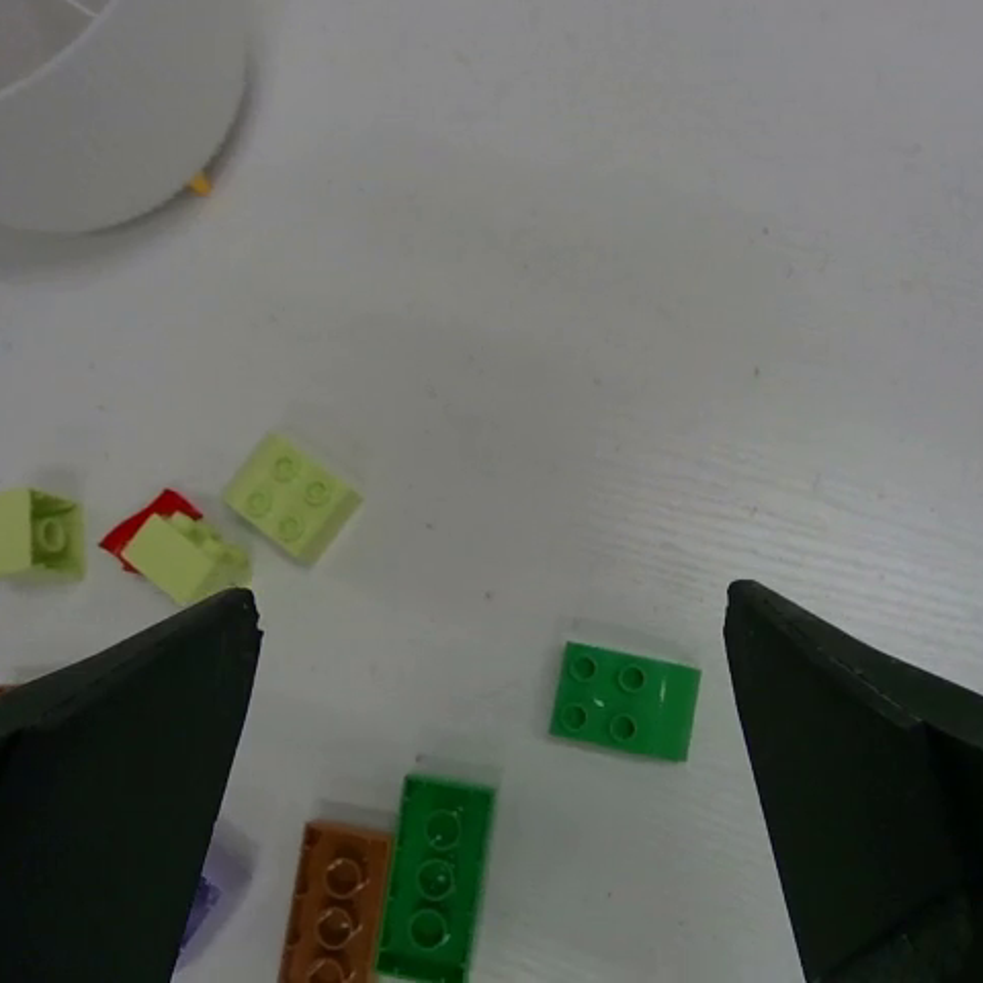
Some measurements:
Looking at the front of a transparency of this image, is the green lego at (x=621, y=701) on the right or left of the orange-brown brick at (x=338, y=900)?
Right.
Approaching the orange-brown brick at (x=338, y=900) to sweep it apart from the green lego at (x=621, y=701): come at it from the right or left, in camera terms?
Right.
